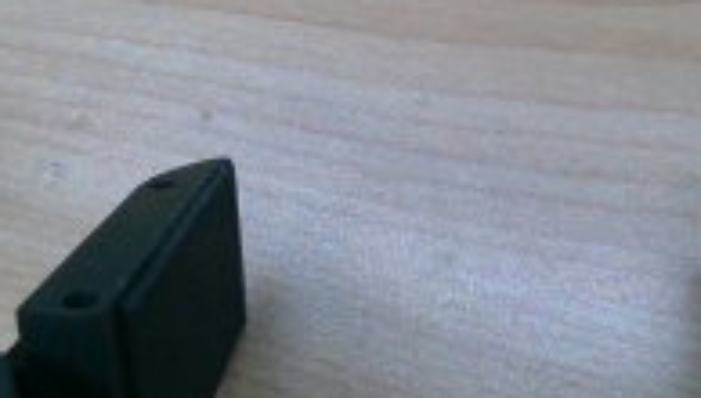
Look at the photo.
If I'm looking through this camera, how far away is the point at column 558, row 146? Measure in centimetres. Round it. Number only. 11
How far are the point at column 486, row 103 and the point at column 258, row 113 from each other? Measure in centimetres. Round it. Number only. 3
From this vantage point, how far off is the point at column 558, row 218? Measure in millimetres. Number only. 109
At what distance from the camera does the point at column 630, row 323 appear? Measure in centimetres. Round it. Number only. 10
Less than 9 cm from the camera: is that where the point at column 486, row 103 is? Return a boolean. false
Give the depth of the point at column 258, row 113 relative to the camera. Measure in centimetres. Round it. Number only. 12
